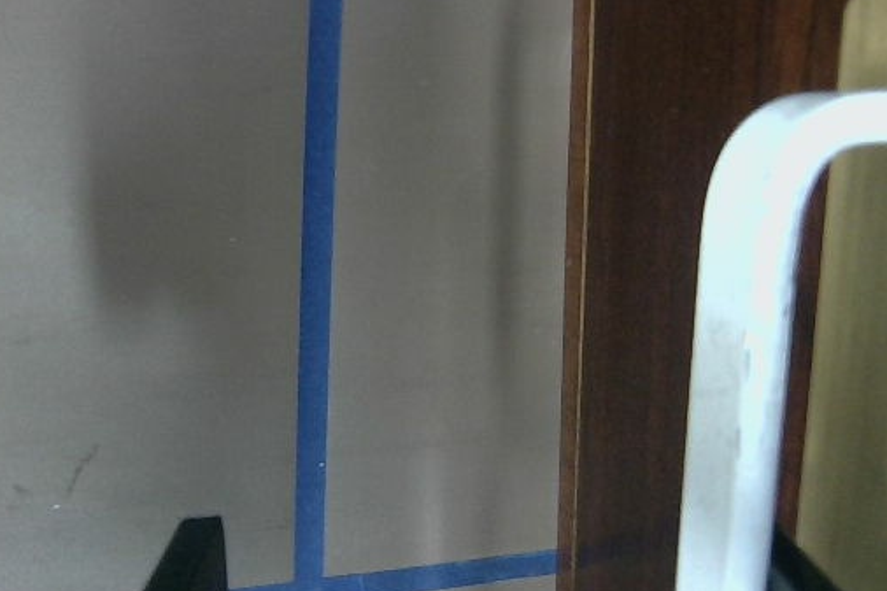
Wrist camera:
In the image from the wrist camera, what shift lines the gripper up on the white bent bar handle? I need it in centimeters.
Right 4.6 cm, up 7.3 cm.
